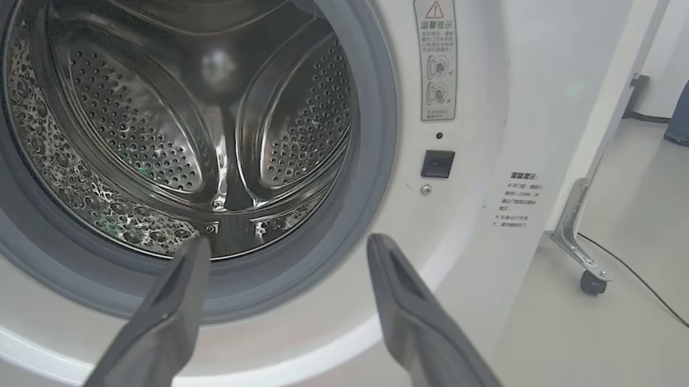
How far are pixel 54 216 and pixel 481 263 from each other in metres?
0.375

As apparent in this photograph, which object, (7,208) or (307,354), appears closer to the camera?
(7,208)

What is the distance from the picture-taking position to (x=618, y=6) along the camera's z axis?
0.287 metres

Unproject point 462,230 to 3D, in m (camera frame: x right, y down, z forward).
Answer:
(0.095, 0.031, 0.346)

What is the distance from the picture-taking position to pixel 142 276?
1.159ft

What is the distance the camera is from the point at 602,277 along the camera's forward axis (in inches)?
42.51

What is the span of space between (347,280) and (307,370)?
0.112m

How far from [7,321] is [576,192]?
4.109 ft

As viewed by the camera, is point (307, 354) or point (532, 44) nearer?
point (532, 44)

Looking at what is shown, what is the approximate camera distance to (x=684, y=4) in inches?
114.33

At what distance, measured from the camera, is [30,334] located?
331 millimetres

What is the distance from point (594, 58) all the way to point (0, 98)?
1.498 ft

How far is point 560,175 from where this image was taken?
13.26 inches

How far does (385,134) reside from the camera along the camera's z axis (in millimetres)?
312

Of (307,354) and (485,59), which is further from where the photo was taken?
(307,354)

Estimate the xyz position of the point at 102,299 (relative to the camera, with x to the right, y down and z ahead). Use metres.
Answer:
(-0.217, 0.096, 0.331)

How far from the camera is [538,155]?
32.6 centimetres

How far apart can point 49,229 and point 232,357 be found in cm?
21.1

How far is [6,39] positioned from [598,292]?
4.183ft

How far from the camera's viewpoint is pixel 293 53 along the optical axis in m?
0.605

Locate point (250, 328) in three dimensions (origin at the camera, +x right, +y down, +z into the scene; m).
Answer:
(-0.089, 0.130, 0.374)
